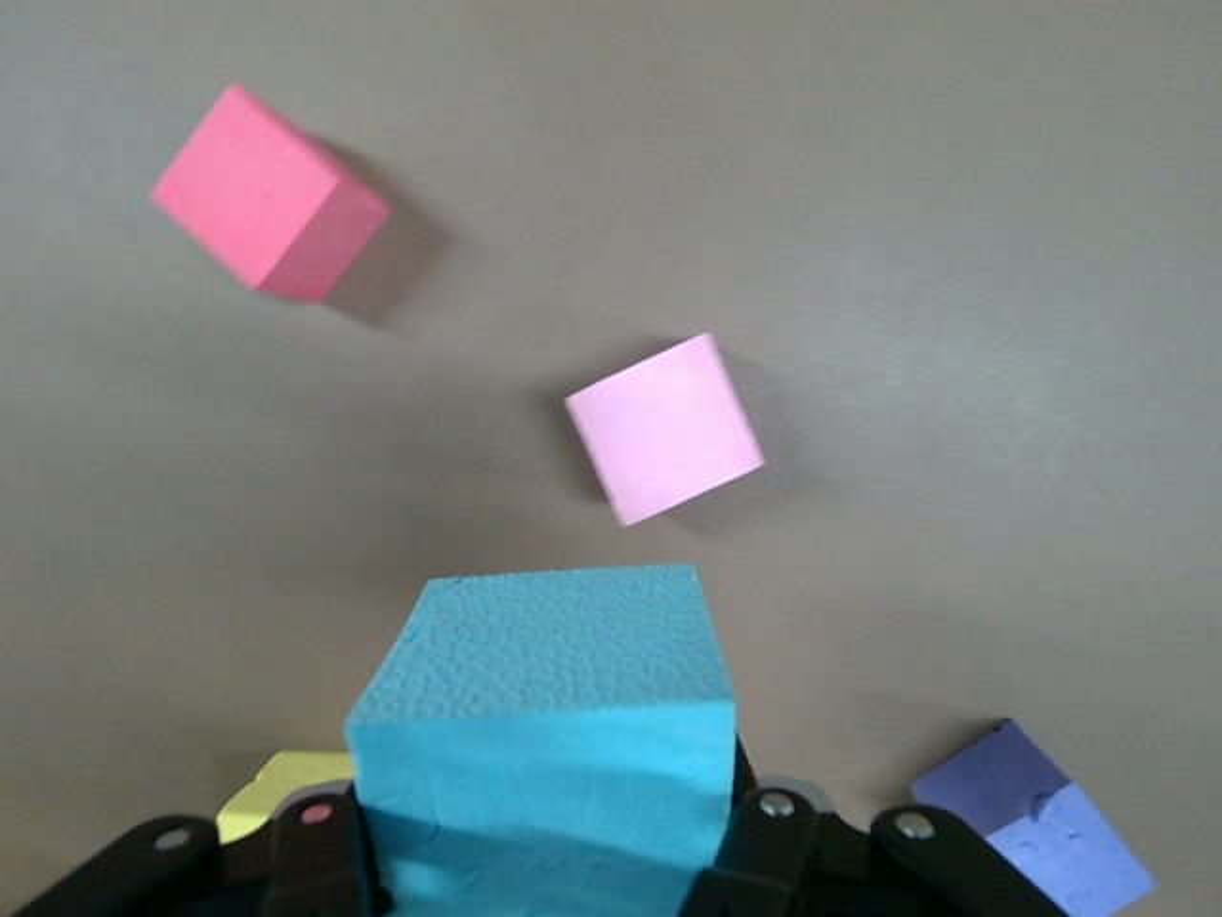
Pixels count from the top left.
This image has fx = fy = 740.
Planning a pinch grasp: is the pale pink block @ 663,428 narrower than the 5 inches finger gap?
Yes
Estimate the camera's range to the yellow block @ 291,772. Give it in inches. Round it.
15 inches
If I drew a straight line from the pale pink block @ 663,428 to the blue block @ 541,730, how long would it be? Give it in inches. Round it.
8 inches
